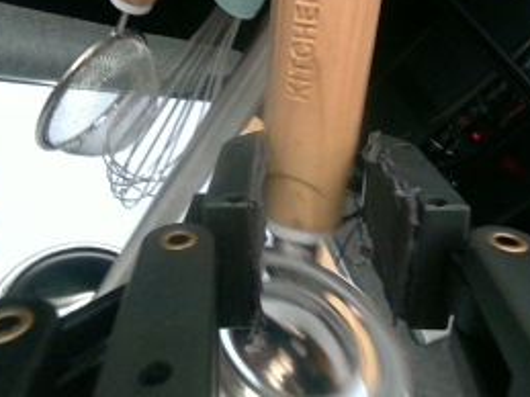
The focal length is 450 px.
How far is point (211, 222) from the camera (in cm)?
7.5
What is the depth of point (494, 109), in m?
1.85
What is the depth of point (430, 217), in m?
0.07
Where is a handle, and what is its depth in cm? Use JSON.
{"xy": [320, 60], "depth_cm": 9.4}
